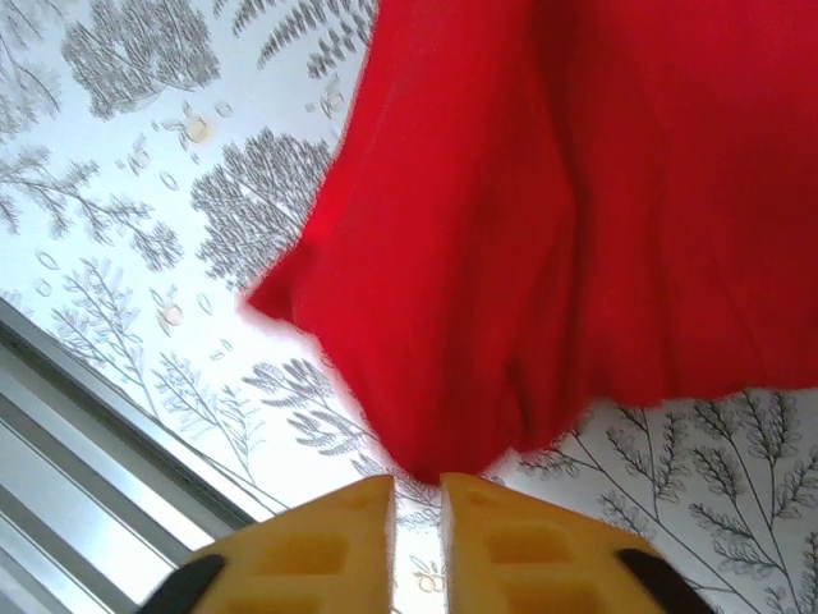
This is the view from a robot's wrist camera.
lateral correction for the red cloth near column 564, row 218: right
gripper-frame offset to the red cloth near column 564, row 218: 44 mm right, 34 mm up, 73 mm forward
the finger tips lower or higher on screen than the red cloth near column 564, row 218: lower
